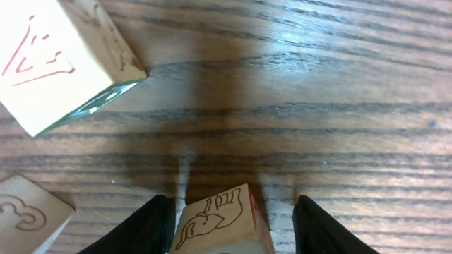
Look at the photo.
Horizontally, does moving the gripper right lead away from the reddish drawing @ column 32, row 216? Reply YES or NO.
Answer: YES
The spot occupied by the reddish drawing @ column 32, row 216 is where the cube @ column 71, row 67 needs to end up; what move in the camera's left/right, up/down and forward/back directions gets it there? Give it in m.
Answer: 0.037 left, 0.050 down, 0.031 forward
